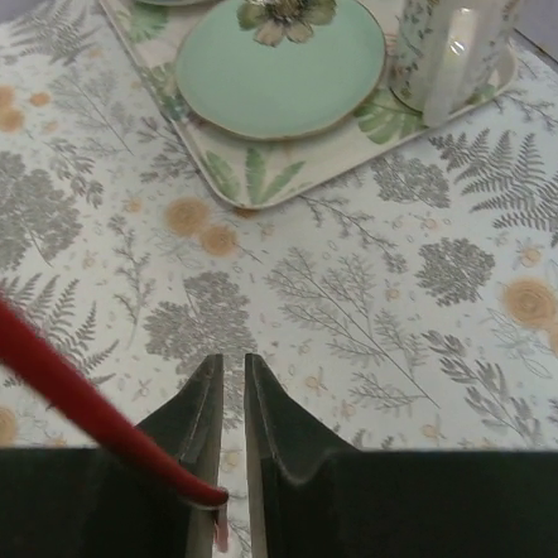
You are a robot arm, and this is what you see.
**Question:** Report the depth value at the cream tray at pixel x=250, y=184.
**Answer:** 44.5 cm

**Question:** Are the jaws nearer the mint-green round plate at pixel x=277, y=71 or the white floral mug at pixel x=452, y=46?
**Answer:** the white floral mug

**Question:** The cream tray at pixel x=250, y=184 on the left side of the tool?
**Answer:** no

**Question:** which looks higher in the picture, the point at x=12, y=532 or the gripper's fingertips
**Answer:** the gripper's fingertips

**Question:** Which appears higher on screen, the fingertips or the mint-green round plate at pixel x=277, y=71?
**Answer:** the mint-green round plate at pixel x=277, y=71

